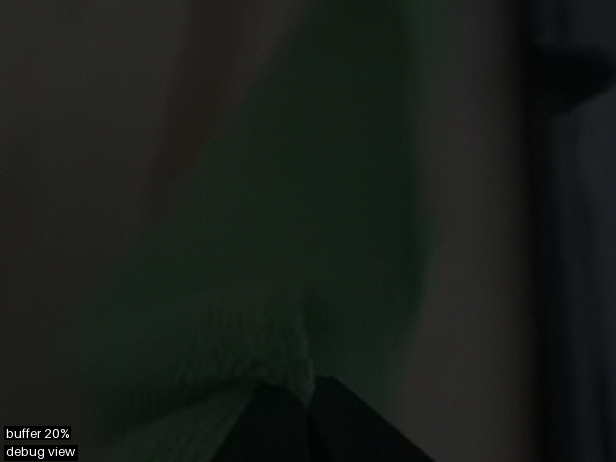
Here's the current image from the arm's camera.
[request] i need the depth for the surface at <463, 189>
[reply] 44.3 cm
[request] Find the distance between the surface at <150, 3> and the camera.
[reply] 34.7 cm
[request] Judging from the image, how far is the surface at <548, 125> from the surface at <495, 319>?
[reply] 13.9 cm
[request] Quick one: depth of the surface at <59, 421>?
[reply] 25.0 cm
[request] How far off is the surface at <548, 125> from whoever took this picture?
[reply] 49.3 cm
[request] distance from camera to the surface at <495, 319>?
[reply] 41.8 cm
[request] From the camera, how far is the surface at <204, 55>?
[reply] 35.6 cm
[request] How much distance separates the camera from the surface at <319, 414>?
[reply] 9.2 cm
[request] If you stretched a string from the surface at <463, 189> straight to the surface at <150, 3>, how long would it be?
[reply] 19.6 cm
